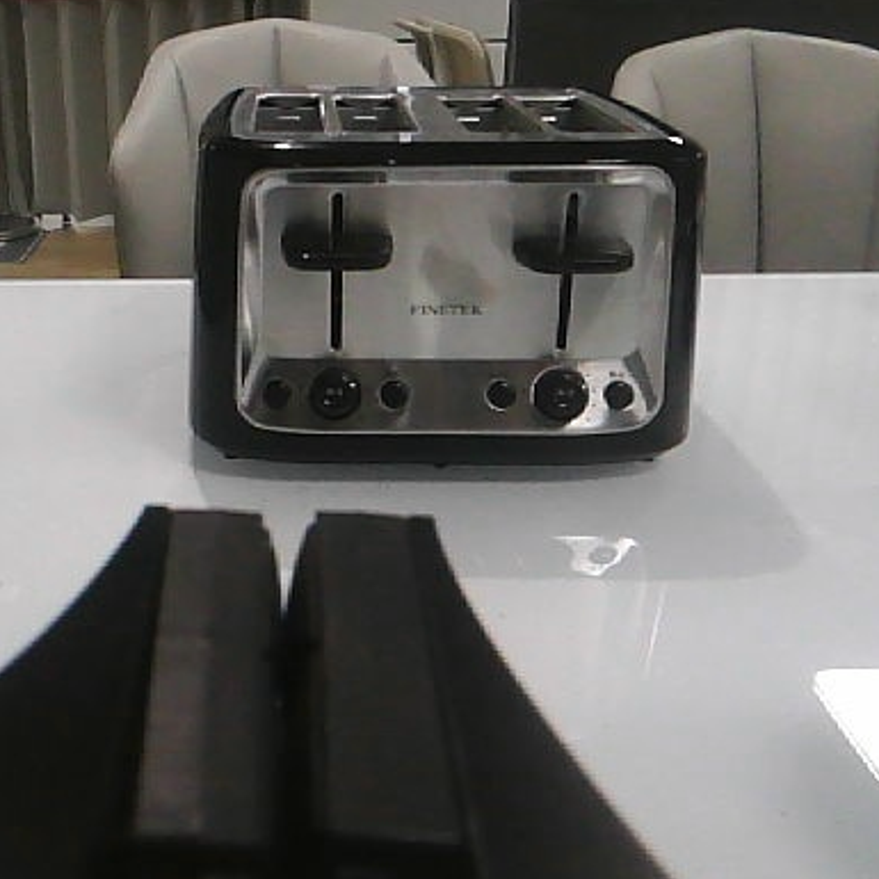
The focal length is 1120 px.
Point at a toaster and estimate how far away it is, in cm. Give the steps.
Pixel: (448, 270)
Edges: (195, 270), (697, 277)
Size in pixels = sqrt((697 - 195)^2 + (277 - 270)^2) = 502 px
Real size: about 25.1 cm
Distance from the camera = focal length * real size / size in pixels = 1120 * 25.1 / 502 = 56.0 cm
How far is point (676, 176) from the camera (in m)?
0.545
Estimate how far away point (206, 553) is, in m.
0.108
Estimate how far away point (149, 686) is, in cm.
8.6
